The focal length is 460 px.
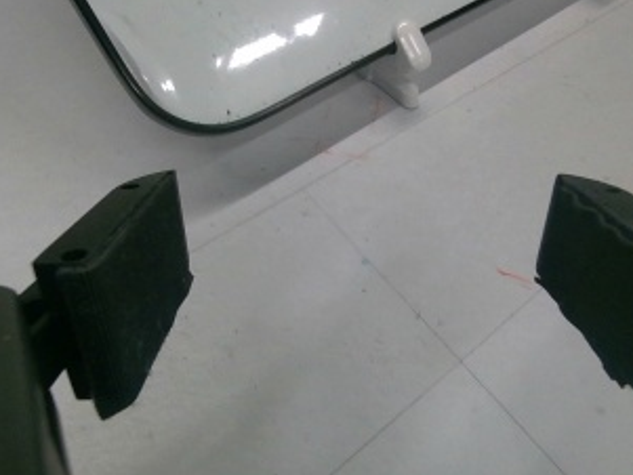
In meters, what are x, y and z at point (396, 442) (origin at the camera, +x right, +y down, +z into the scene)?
(0.025, 0.064, 0.140)

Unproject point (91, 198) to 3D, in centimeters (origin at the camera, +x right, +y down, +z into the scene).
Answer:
(-9.1, -1.6, 18.9)

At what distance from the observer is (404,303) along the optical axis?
0.17m

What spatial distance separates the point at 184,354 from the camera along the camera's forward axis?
0.15 m

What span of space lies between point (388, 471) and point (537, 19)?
0.854ft

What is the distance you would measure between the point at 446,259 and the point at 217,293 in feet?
0.29

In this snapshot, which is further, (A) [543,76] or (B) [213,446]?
(A) [543,76]

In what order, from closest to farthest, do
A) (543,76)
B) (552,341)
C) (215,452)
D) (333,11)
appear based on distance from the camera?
(215,452), (552,341), (333,11), (543,76)

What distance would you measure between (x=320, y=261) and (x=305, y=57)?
0.08 m

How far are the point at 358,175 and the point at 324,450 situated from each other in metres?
0.11

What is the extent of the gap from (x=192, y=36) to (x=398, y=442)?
153 millimetres

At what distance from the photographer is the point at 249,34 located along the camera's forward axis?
17.2 cm

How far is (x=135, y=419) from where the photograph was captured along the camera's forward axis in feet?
0.47

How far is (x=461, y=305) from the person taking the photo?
0.17 meters

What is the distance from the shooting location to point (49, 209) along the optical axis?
186mm

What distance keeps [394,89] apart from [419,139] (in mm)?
30

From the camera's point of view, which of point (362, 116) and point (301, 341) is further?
point (362, 116)

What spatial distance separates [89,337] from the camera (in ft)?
0.24

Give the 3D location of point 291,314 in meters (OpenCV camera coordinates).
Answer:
(-0.009, 0.027, 0.163)

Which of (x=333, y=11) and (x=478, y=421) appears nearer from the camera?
(x=478, y=421)

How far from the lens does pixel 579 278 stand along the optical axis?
0.09m

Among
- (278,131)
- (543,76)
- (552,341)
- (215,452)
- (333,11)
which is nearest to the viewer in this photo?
(215,452)

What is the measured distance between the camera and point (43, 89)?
0.22 m
